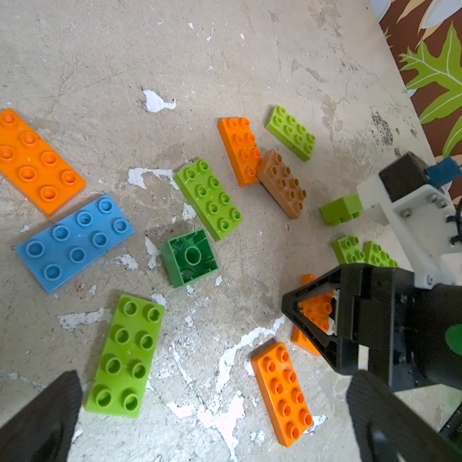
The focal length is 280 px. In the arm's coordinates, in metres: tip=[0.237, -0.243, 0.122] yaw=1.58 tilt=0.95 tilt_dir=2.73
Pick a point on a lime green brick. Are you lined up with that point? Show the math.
Lime green brick: pixel (119, 383)
Going straight down, the gripper lands at: (139, 369)
Offset right in the picture ≈ -0.010 m
Offset up in the picture ≈ -0.007 m
Picture right, in the arm's axes = (cos(yaw), sin(yaw)) = (cos(1.58), sin(1.58)) = (-0.009, 1.000)
Picture up, in the arm's axes = (-sin(yaw), cos(yaw)) = (-1.000, -0.009)
Move = offset right · picture right + offset up · picture up = -0.010 · (-0.009, 1.000) + (-0.007) · (-1.000, -0.009) = (0.007, -0.010) m
Target = tip + move = (0.237, -0.243) + (0.007, -0.010) = (0.244, -0.253) m
Length of the move = √(0.007² + (-0.010)²) = 0.012 m
Lined up (within 0.02 m)? 0.012 < 0.02, so yes
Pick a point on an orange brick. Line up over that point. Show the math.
Orange brick: pixel (285, 399)
Going straight down, the gripper lands at: (139, 369)
Offset right in the picture ≈ 0.120 m
Offset up in the picture ≈ -0.025 m
Picture right, in the arm's axes = (cos(yaw), sin(yaw)) = (cos(1.58), sin(1.58)) = (-0.009, 1.000)
Picture up, in the arm's axes = (-sin(yaw), cos(yaw)) = (-1.000, -0.009)
Move = offset right · picture right + offset up · picture up = 0.120 · (-0.009, 1.000) + (-0.025) · (-1.000, -0.009) = (0.024, 0.120) m
Target = tip + move = (0.237, -0.243) + (0.024, 0.120) = (0.261, -0.123) m
Length of the move = √(0.024² + 0.120²) = 0.122 m
Lined up before the move (within 0.02 m)? 0.122 ≥ 0.02, so no
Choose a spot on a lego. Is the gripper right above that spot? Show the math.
Lego: pixel (4, 139)
Going straight down, the gripper lands at: (139, 369)
Offset right in the picture ≈ -0.095 m
Offset up in the picture ≈ 0.123 m
Picture right, in the arm's axes = (cos(yaw), sin(yaw)) = (cos(1.58), sin(1.58)) = (-0.009, 1.000)
Picture up, in the arm's axes = (-sin(yaw), cos(yaw)) = (-1.000, -0.009)
Move = offset right · picture right + offset up · picture up = -0.095 · (-0.009, 1.000) + 0.123 · (-1.000, -0.009) = (-0.122, -0.096) m
Target = tip + move = (0.237, -0.243) + (-0.122, -0.096) = (0.115, -0.339) m
Length of the move = √((-0.122)² + (-0.096)²) = 0.155 m
Lined up (within 0.02 m)? 0.155 ≥ 0.02, so no
